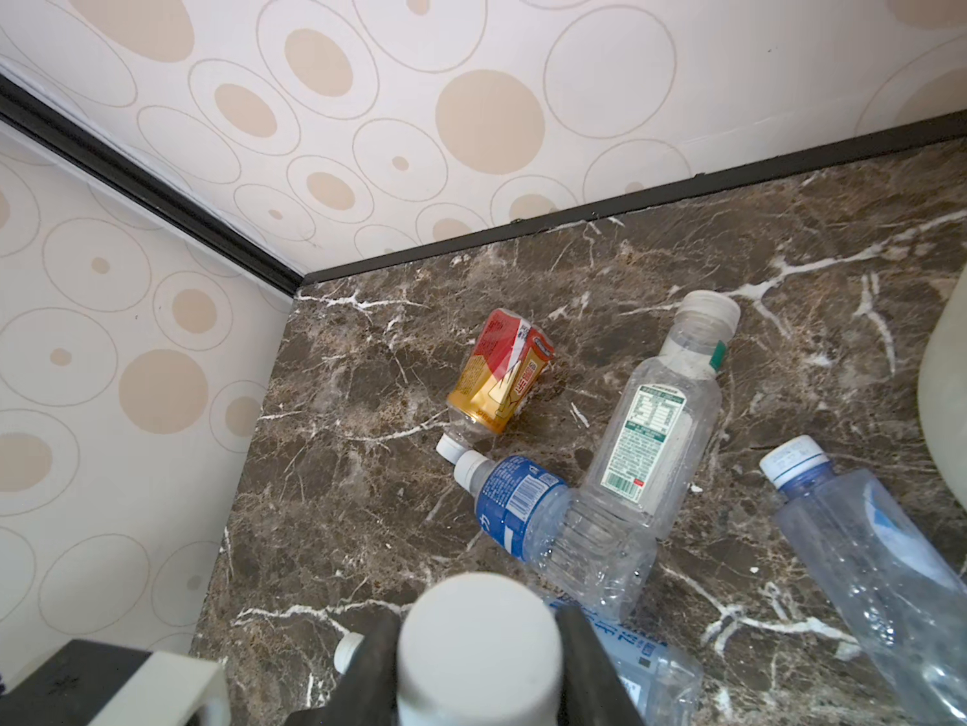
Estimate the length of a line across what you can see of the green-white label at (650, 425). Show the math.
Physical size ≈ 7.4 cm
Opposite edges: (622, 496), (666, 386)
Apparent size = √((666 - 622)² + (496 - 386)²) = 118 px
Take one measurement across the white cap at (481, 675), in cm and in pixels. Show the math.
Physical size ≈ 2.9 cm
Opposite edges: (397, 675), (561, 675)
Apparent size = 561 - 397 = 164 px
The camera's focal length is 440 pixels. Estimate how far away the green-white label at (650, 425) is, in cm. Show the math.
Distance = focal length · physical size / apparent size = 440 · 7.4 / 118 = 27.6 cm
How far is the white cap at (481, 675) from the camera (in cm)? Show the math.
Distance = focal length · physical size / apparent size = 440 · 2.9 / 164 = 7.8 cm
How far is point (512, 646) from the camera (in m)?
0.080
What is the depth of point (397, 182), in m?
0.502
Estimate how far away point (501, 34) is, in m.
0.339
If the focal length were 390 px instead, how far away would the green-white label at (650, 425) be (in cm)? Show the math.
Distance = focal length · physical size / apparent size = 390 · 7.4 / 118 = 24.5 cm
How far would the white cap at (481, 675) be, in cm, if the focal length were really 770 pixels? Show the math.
Distance = focal length · physical size / apparent size = 770 · 2.9 / 164 = 13.6 cm
